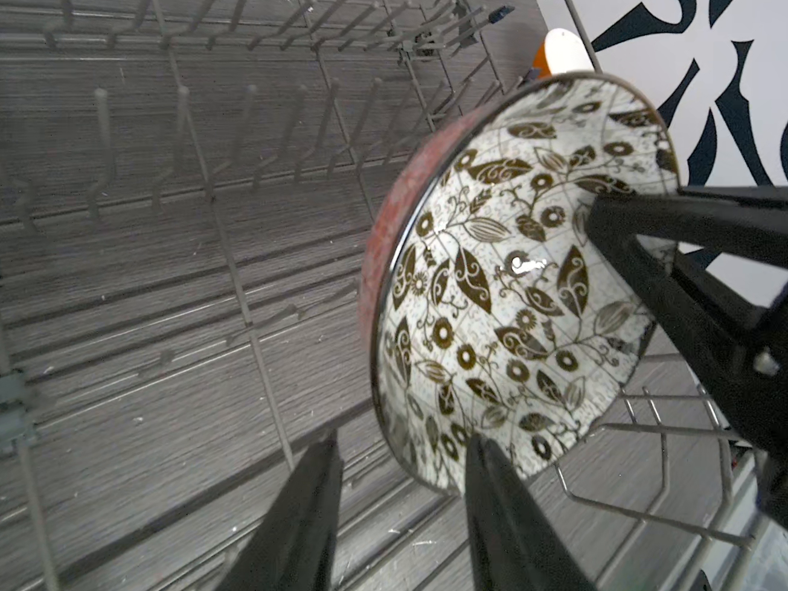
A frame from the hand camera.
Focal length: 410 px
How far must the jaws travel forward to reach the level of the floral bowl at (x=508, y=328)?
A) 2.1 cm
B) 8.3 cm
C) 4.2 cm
B)
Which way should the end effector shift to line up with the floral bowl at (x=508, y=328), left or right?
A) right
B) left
A)
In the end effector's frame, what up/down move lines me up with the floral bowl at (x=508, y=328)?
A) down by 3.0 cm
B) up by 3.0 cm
A)
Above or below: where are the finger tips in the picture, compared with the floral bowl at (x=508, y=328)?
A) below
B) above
A)
